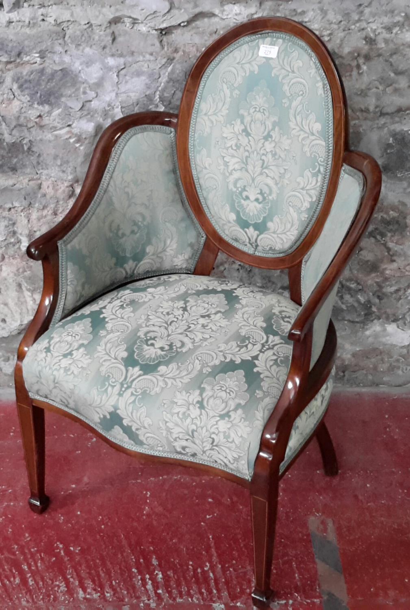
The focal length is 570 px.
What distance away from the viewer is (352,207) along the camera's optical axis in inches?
43.9

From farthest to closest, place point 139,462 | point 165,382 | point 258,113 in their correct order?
1. point 139,462
2. point 258,113
3. point 165,382

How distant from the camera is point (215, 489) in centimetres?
151

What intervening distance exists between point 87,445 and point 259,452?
0.80 metres

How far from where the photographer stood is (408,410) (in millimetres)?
1772

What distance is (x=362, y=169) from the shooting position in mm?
1166

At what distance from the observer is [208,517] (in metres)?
1.44

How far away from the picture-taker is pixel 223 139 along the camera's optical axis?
1.37 metres

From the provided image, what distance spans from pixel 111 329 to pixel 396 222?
2.86ft

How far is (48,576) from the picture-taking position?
4.29 feet

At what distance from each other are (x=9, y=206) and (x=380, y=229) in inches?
42.0

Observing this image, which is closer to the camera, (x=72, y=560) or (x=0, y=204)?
(x=72, y=560)

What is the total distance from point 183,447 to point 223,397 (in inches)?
5.0

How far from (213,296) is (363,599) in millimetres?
737

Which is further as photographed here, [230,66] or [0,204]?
[0,204]

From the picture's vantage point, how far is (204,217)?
1463 mm

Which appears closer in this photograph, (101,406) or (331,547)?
(101,406)

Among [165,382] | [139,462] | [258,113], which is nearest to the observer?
[165,382]

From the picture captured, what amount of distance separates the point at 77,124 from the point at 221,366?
843 mm

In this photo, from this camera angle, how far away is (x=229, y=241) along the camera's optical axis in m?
1.45

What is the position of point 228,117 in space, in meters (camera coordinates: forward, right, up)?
(1.35, 0.06, 0.44)

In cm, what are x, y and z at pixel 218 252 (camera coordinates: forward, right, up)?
(151, 3, 14)

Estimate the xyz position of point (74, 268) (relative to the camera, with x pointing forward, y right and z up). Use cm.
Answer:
(130, -30, 8)
